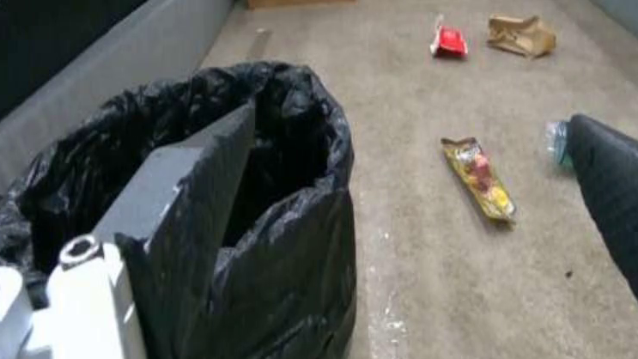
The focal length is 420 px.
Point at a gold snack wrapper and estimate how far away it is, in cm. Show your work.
Location: (478, 179)
Endpoints: (455, 140), (506, 224)
Size in pixels = √((506 - 455)² + (224 - 140)²) = 98 px
True size ≈ 18.4 cm
Depth = focal length × true size / size in pixels = 420 × 18.4 / 98 = 78.9 cm
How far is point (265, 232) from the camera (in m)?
0.256
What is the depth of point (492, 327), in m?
0.531
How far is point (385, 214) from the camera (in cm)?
69.7
